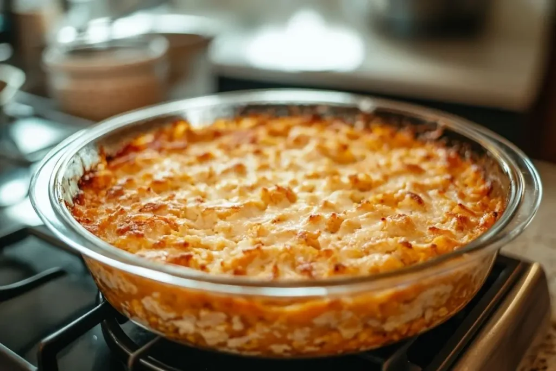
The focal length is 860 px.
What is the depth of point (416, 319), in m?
0.432
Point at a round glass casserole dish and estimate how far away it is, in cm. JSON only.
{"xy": [299, 300], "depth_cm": 40.1}
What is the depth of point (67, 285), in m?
0.500
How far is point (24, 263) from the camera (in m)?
0.523
